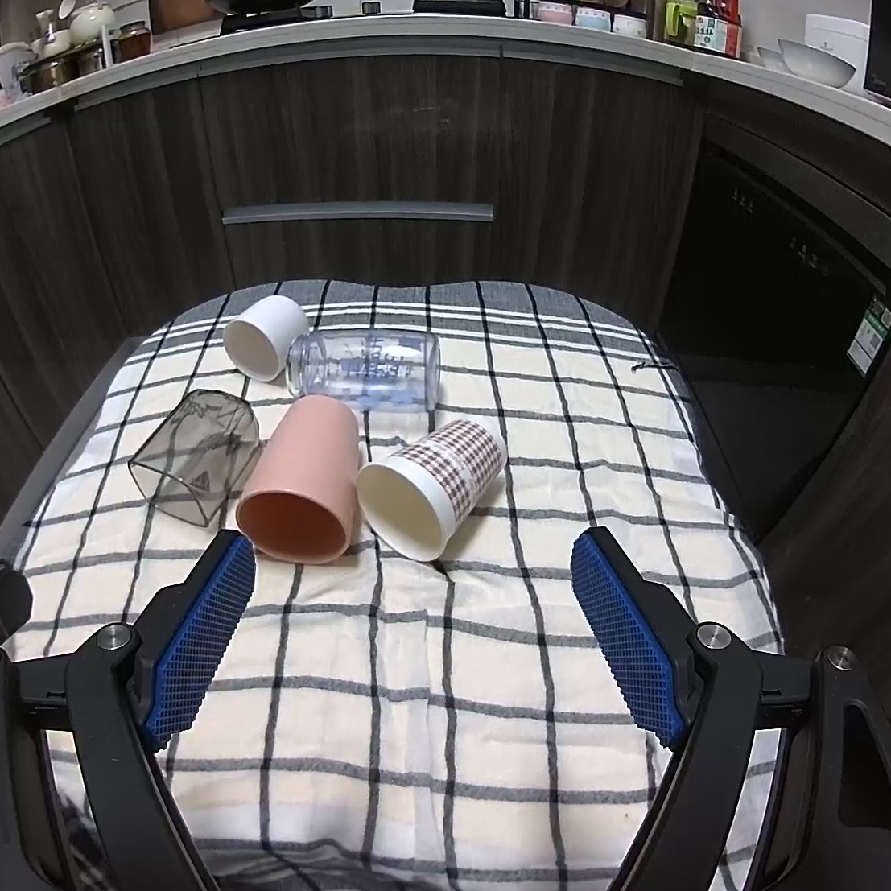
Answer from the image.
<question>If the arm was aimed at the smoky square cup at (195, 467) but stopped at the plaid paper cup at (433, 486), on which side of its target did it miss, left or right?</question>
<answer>right</answer>
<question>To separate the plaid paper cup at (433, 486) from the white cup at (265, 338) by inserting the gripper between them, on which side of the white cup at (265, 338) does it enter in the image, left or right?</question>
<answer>right</answer>
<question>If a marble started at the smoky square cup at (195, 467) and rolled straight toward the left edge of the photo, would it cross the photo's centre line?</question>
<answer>no</answer>
